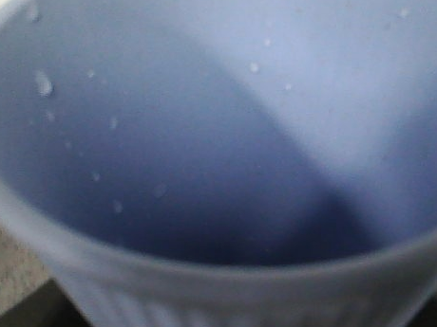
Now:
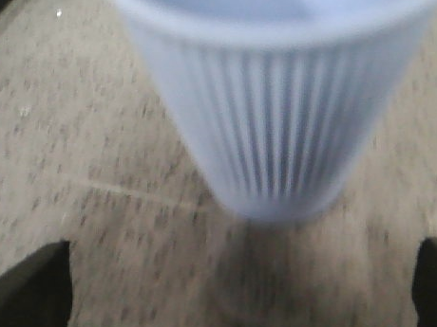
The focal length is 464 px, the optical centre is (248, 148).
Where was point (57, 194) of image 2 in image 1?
out of view
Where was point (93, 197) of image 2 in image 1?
out of view
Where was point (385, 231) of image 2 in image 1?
out of view
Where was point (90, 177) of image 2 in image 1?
out of view
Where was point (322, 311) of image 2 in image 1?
out of view
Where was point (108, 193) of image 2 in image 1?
out of view
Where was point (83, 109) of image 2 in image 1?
out of view
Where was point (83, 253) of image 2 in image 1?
out of view
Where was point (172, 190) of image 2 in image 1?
out of view
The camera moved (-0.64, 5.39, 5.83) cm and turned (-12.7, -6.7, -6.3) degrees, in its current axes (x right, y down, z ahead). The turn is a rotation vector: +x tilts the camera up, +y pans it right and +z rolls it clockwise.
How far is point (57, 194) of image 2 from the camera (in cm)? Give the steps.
Match in image 1: out of view, so can't triangulate
Depth ≈ 18.9 cm
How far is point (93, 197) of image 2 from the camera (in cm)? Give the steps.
Match in image 1: out of view, so can't triangulate
Depth ≈ 18.7 cm
